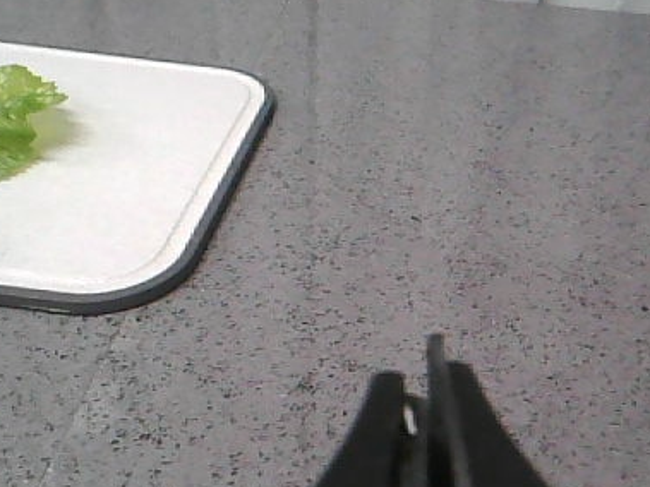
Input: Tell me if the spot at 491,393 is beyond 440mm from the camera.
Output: no
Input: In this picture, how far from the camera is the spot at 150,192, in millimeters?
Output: 450mm
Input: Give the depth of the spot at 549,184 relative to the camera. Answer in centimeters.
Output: 47.7cm
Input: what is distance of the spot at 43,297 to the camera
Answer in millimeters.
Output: 381mm
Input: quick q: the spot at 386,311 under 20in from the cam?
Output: yes
